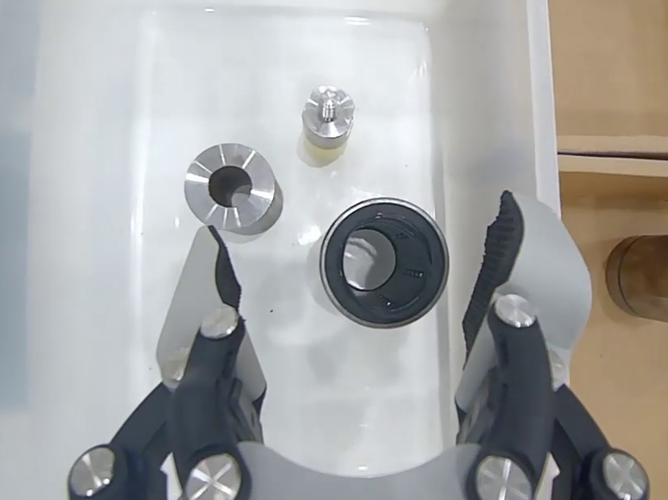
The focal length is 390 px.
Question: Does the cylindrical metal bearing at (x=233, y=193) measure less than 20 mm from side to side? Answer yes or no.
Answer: No.

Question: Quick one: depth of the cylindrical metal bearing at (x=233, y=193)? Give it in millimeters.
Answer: 167 mm.

